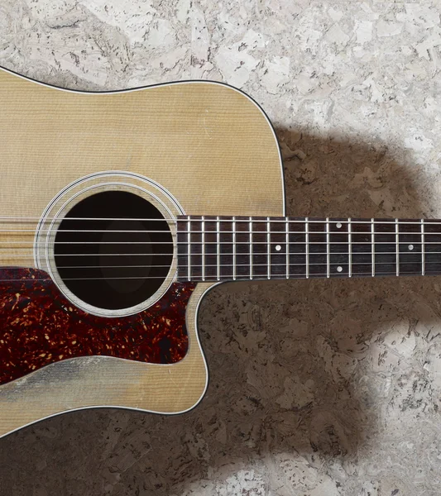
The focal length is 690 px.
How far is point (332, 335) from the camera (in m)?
0.701
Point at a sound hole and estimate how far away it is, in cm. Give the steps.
Pixel: (113, 250)
Edges: (68, 288), (159, 211)
Apparent span = √((159 − 68)² + (288 − 211)²) = 119 px
Real span ≈ 10.6 cm
Depth = focal length × real span ÷ apparent span = 690 × 10.6 ÷ 119 = 61.5 cm
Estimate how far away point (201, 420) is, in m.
0.685
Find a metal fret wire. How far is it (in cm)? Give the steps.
Pixel: (203, 250)
Edges: (203, 216), (203, 280)
Apparent span = 280 − 216 = 64 px
Real span ≈ 5.5 cm
Depth = focal length × real span ÷ apparent span = 690 × 5.5 ÷ 64 = 59.3 cm
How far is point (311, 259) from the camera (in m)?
0.588
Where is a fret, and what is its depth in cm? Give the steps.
Pixel: (218, 249)
Edges: (218, 216), (218, 280)
Apparent span = 280 − 216 = 64 px
Real span ≈ 5.5 cm
Depth = focal length × real span ÷ apparent span = 690 × 5.5 ÷ 64 = 59.3 cm
